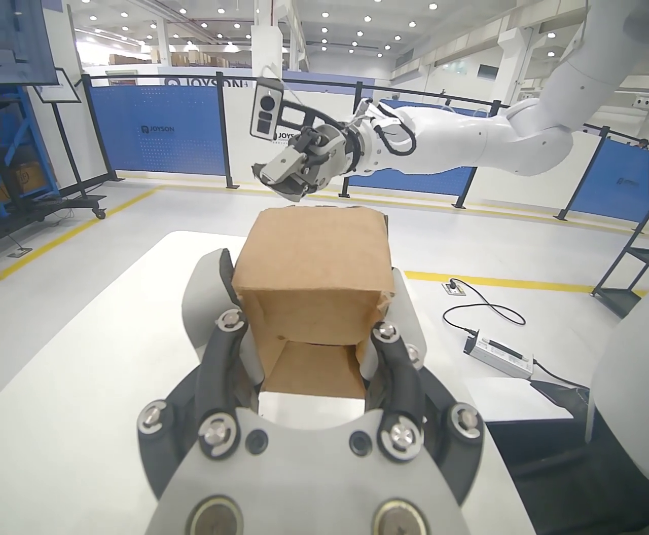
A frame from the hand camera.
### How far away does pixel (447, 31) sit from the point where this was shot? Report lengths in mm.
4746 millimeters

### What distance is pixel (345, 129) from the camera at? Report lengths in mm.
314 millimeters

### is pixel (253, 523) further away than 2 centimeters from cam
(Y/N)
Y

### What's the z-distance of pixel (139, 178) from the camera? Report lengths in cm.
305.2 centimeters

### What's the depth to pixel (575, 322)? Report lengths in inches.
53.9 inches

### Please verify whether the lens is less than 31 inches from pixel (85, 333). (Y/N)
Y

